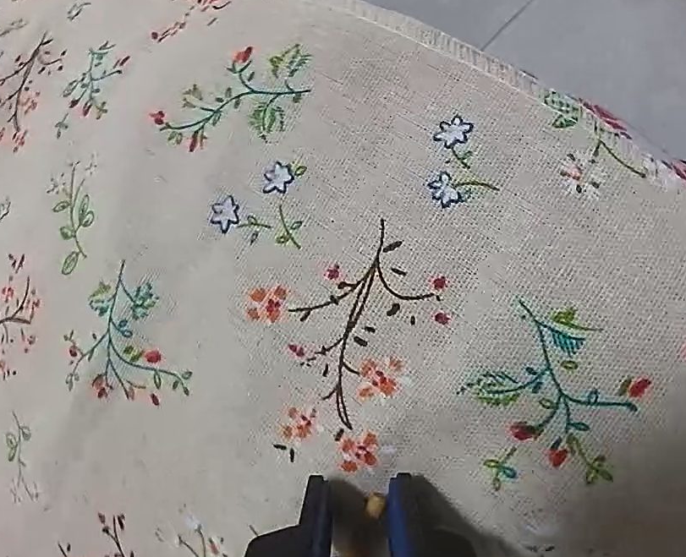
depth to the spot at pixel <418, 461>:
11.5 cm.
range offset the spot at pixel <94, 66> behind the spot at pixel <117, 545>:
4.3 cm.
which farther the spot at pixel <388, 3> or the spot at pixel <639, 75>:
The spot at pixel <388, 3>.
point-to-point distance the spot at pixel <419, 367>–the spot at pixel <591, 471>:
4.7 cm.
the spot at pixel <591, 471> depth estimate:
10.1 cm.
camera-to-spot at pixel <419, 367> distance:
11.9 cm.
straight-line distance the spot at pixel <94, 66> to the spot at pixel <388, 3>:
35.6 cm.
